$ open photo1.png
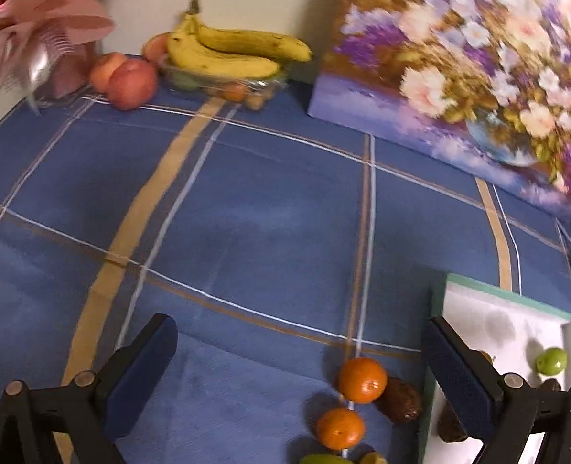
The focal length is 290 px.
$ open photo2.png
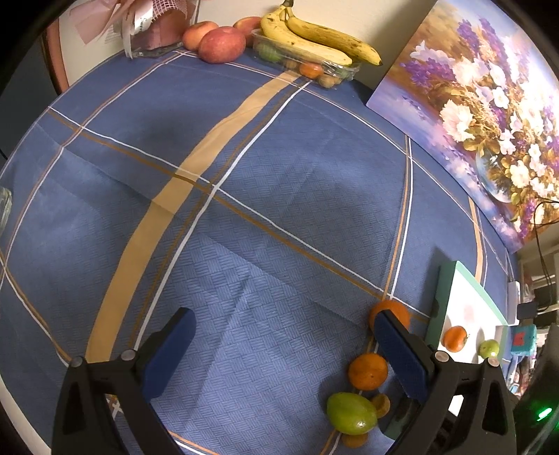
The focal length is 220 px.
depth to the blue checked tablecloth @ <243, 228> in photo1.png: 27.6 cm
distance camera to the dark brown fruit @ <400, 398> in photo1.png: 19.0 cm
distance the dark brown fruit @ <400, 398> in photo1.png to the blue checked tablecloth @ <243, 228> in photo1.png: 20.5 cm
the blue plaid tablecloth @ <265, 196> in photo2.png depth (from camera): 18.6 cm
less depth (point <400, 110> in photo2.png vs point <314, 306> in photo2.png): point <314, 306> in photo2.png
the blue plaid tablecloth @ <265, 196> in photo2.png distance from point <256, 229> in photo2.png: 3.3 cm
